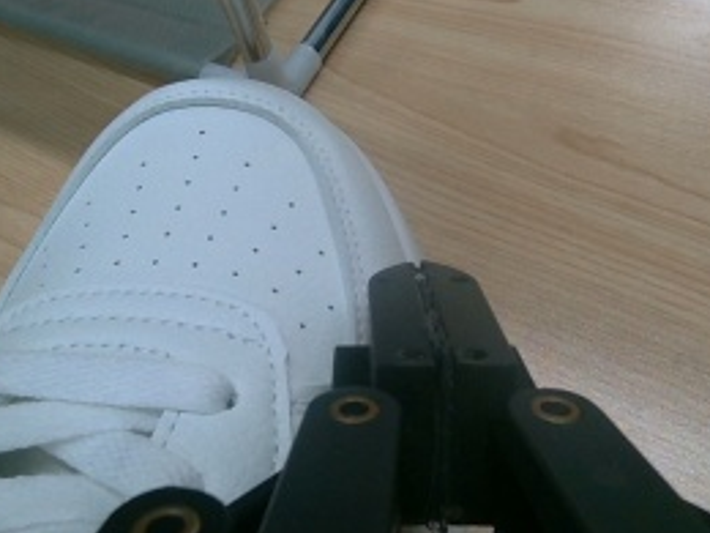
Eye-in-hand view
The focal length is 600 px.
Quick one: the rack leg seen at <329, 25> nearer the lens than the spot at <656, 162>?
no
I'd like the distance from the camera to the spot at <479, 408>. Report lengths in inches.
about 3.1 in
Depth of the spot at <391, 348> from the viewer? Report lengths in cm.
about 8.3 cm
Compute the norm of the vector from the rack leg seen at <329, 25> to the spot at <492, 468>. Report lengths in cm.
about 18.1 cm
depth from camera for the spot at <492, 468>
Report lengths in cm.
about 7.7 cm
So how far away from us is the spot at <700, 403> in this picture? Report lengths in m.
about 0.147 m
